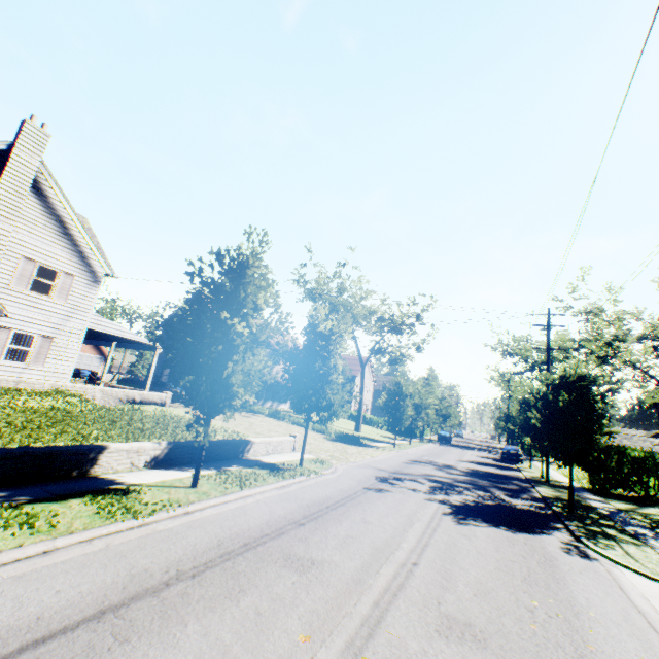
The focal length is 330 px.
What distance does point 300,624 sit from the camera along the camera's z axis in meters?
4.38

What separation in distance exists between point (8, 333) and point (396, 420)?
87.7ft

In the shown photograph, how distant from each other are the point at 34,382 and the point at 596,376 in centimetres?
2649

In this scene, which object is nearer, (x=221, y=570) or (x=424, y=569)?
(x=221, y=570)

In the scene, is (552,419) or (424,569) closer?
(424,569)

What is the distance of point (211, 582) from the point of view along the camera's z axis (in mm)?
5020

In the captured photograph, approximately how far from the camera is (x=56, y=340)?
17438 mm

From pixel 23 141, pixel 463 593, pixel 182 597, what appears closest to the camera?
pixel 182 597

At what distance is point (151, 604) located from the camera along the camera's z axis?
4.32 meters

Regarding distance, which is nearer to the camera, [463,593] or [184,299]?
[463,593]

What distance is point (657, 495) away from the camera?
69.7 feet

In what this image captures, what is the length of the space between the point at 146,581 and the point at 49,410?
14.5 meters

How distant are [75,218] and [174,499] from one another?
17183 millimetres

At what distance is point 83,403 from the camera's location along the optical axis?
1770 centimetres

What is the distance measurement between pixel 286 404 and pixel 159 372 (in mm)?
16139

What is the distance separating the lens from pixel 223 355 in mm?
9344

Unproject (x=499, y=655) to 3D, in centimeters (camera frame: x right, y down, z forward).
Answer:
(227, 433, 438)

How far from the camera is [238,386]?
905 centimetres

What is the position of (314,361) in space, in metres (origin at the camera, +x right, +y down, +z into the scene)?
(-0.65, 1.41, 14.31)

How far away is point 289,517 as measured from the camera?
8297 millimetres

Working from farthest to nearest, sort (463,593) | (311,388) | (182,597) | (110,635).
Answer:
(311,388) > (463,593) > (182,597) > (110,635)

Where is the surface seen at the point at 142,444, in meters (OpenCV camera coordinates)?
(-5.83, 3.58, 10.27)

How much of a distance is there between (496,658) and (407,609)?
1.27m
